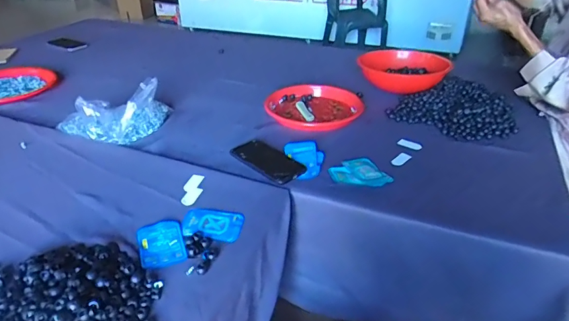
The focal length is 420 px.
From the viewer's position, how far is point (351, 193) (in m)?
0.772

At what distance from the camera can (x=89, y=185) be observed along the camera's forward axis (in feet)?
2.496

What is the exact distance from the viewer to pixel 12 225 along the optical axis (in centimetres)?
66.3

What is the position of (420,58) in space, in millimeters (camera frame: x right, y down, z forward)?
(380, -285, 1177)

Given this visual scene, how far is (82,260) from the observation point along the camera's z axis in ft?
1.859

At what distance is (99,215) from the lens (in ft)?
2.256

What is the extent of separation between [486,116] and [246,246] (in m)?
0.676

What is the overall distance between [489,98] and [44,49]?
1.470m

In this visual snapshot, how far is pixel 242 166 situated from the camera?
0.817 m

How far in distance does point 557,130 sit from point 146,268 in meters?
0.945

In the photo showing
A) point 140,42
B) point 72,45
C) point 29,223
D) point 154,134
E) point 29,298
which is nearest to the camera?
point 29,298

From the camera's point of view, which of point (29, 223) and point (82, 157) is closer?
point (29, 223)

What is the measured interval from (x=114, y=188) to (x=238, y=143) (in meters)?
0.270

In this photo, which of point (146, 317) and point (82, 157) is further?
point (82, 157)

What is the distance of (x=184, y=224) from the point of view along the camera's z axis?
0.669 meters

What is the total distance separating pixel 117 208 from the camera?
27.58 inches

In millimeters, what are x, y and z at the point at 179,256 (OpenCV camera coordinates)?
(-154, 141, 605)

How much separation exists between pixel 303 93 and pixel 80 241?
69.2 centimetres

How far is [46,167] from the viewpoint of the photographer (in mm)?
814

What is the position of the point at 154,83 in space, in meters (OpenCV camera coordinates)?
(-0.291, -0.173, 0.921)

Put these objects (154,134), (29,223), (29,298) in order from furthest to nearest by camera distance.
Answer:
1. (154,134)
2. (29,223)
3. (29,298)

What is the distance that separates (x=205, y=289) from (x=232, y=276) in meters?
0.051

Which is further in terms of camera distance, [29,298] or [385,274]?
[385,274]
